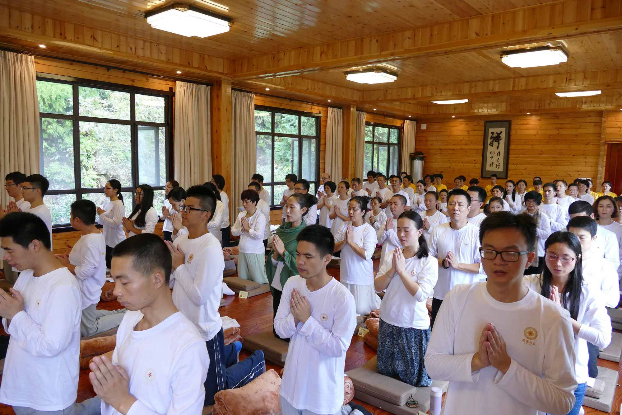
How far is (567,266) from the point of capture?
7.89ft

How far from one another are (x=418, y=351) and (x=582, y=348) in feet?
4.15

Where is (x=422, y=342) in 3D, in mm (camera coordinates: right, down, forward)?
(906, 1099, 3369)

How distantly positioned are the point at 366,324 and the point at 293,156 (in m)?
7.14

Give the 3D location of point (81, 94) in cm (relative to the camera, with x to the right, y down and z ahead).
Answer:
(-388, -190, 701)

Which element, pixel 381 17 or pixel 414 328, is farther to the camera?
pixel 381 17

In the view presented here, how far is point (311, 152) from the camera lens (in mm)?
11594

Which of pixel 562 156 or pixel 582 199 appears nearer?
pixel 582 199

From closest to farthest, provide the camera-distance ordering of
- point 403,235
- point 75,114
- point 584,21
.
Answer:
point 403,235 → point 584,21 → point 75,114

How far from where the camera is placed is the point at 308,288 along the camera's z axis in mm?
2375

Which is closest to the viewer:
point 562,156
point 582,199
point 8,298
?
point 8,298

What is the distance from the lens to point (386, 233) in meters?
4.91

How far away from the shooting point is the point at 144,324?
1.67 m

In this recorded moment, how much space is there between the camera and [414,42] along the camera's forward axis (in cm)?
570

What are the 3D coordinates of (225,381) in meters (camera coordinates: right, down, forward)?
(-0.65, 1.32, 3.15)

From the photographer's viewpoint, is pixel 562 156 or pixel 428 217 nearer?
pixel 428 217

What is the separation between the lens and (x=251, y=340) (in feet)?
13.9

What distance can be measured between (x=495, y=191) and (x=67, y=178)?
7.57m

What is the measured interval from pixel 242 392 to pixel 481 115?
13.4m

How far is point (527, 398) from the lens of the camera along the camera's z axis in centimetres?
150

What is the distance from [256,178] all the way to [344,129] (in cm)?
465

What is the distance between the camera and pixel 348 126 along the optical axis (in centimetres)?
1180

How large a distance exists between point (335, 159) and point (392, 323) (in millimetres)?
8682
